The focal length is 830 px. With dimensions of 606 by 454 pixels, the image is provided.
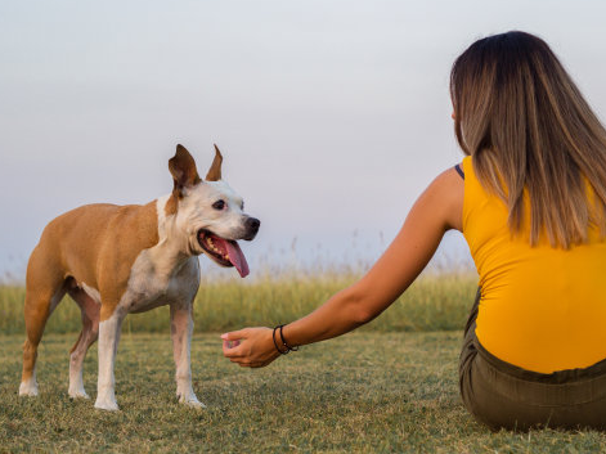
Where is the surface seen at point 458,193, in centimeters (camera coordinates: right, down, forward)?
(56, -12, 296)

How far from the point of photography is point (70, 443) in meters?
3.66

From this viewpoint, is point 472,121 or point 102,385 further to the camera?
point 102,385

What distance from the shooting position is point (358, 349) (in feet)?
27.6

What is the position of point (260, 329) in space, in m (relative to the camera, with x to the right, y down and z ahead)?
(-0.17, 0.42, 3.42)

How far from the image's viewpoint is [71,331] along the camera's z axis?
12340mm

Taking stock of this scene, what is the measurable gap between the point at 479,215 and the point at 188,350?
8.51 feet

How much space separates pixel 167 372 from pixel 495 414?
3840mm

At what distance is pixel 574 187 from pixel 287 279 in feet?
35.8

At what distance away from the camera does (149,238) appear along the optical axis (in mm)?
4868

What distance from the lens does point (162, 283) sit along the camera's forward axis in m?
4.86

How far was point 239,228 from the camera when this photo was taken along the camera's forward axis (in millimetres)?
4678

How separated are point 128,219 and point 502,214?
110 inches

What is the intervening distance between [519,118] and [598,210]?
17.0 inches

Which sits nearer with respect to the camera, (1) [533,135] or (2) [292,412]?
(1) [533,135]

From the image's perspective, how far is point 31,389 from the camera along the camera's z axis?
217 inches

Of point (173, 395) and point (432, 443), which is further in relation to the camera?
point (173, 395)

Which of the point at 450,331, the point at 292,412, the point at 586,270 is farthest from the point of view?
the point at 450,331

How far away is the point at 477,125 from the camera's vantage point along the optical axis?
3.05 m

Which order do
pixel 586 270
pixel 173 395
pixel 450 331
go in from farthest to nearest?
pixel 450 331 > pixel 173 395 > pixel 586 270

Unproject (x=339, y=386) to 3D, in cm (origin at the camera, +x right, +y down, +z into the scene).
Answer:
(23, 104, 539)

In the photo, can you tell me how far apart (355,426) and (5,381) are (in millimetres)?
3585

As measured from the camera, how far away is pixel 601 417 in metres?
3.17
